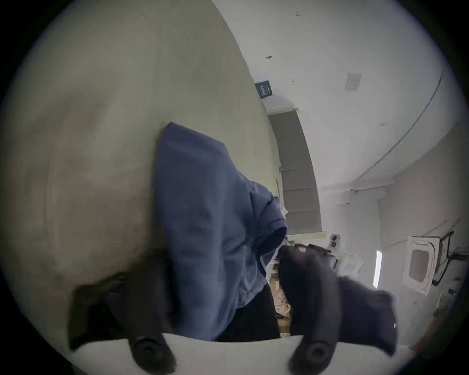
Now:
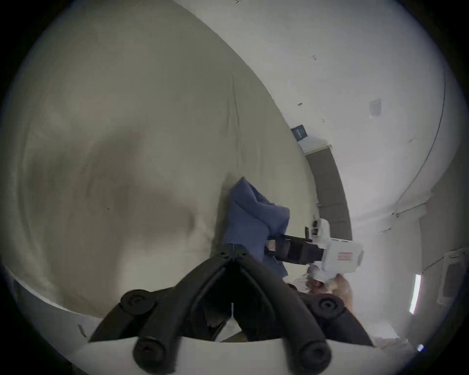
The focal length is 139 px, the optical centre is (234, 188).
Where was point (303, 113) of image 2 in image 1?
[272, 67]
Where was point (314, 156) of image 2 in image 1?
[277, 117]
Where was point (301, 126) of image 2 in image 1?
[267, 82]
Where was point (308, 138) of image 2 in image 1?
[273, 97]
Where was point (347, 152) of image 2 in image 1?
[315, 120]
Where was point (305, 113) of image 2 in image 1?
[273, 68]
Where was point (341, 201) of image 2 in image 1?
[306, 166]
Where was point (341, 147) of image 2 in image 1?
[309, 113]
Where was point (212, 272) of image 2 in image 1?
on the gripper
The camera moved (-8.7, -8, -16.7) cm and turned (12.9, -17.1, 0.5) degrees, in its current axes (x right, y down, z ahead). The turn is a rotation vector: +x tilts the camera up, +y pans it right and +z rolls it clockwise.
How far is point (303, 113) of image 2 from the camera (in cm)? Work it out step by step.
Match in image 1: (272, 67)
Lens distortion: too large to triangulate
Depth by eye ≈ 102.4 cm
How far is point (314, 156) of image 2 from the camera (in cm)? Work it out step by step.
Match in image 1: (277, 117)
Lens distortion: too large to triangulate
Depth by eye ≈ 129.8 cm
